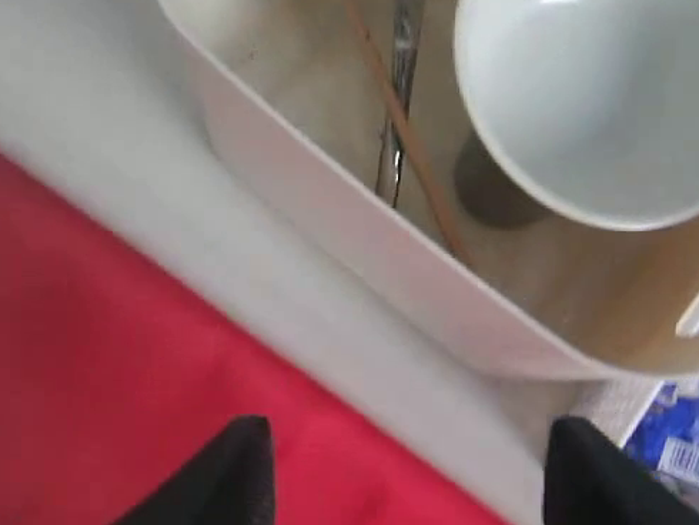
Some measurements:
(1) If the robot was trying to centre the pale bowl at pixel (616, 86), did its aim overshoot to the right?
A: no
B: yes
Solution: A: no
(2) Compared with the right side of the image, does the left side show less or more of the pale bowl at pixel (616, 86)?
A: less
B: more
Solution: A: less
